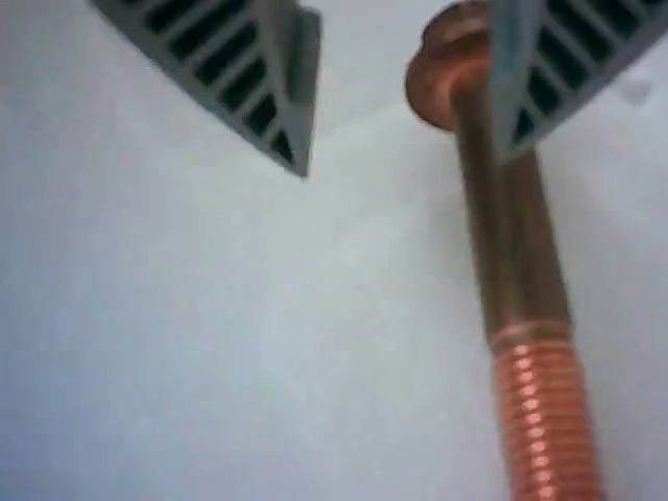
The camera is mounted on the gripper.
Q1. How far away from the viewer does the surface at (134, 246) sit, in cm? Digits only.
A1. 13.4

